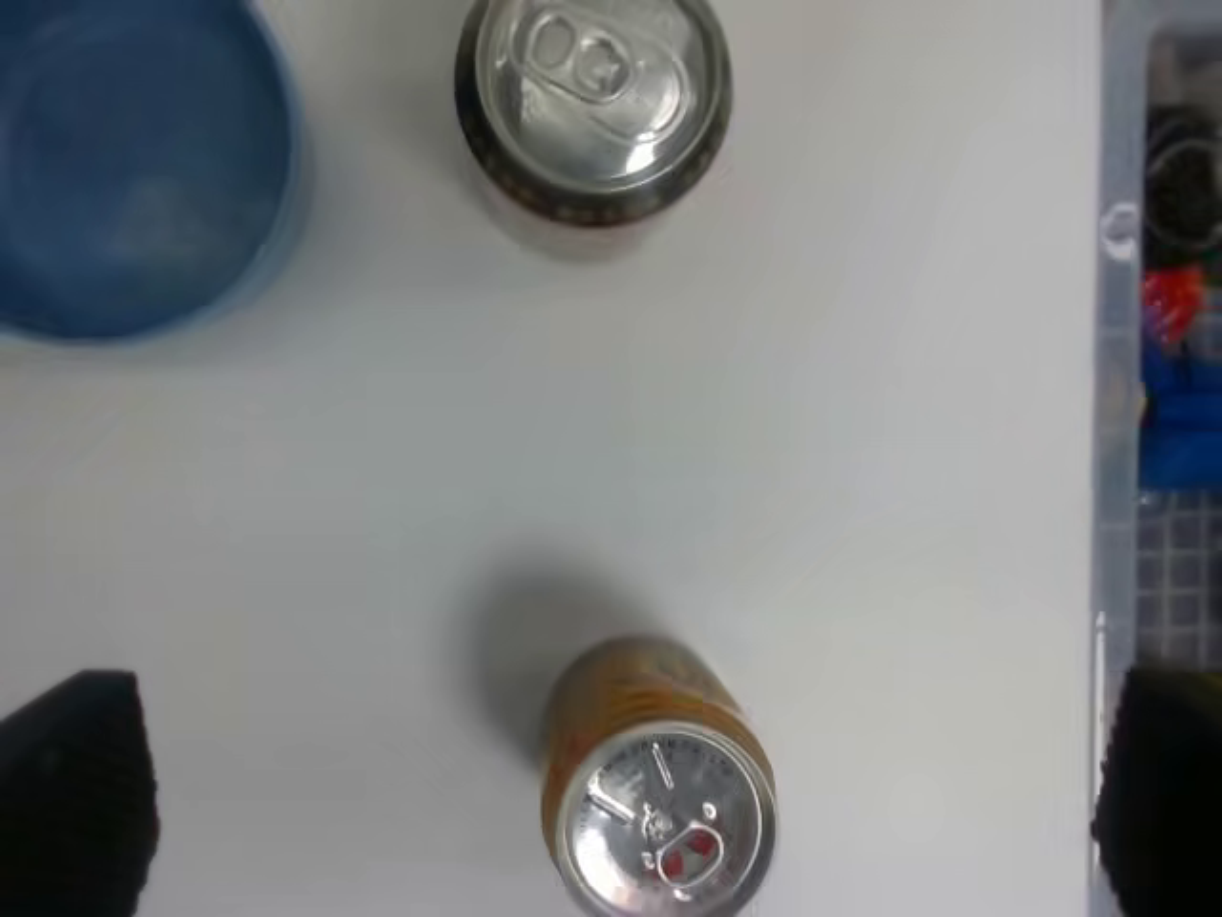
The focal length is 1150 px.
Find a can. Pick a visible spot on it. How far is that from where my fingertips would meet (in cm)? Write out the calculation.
Where the fingertips would meet: pixel (651, 760), depth ~ 12.0 cm
Can: pixel (659, 788), depth ~ 30.3 cm
Ahead = object depth - fingertip depth = 30.3 - 12.0 = 18.3 cm
Right of the fingertips ~ 0.9 cm
Down from the fingertips ~ 5.4 cm
Distance = sqrt(ahead**2 + right**2 + down**2) = sqrt(18.3**2 + 0.9**2 + 5.4**2) = 19.1 cm
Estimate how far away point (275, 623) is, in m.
0.380
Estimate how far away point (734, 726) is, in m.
0.308
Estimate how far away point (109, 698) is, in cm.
10.6
